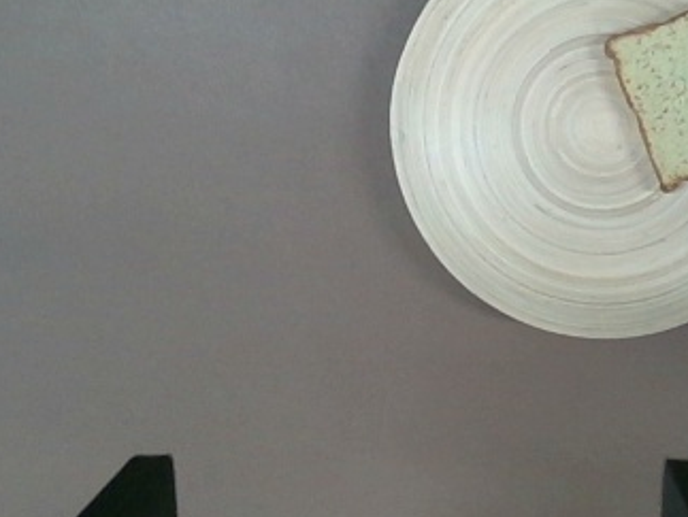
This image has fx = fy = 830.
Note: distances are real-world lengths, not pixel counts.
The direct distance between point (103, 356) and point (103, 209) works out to 11.8 centimetres.
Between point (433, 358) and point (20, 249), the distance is 33.5 centimetres.
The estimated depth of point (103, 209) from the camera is 67.2 centimetres.
